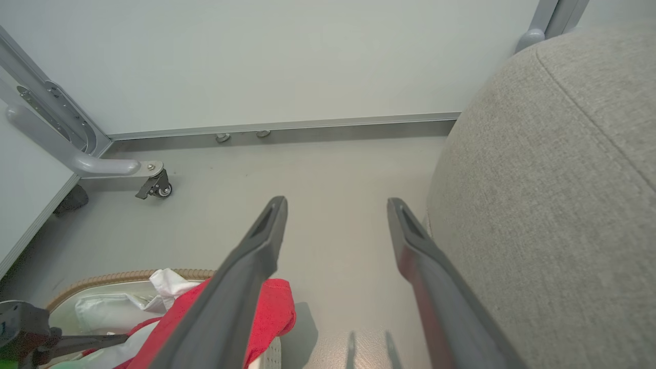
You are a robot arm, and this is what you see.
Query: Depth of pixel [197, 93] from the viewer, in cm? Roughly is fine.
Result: about 53 cm
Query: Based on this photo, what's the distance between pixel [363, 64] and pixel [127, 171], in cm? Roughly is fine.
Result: about 54 cm
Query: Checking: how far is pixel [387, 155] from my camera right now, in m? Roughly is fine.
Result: about 0.57 m
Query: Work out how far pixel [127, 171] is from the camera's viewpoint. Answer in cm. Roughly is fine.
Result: about 53 cm
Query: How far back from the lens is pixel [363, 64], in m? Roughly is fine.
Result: about 0.46 m
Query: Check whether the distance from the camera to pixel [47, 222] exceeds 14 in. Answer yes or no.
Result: yes
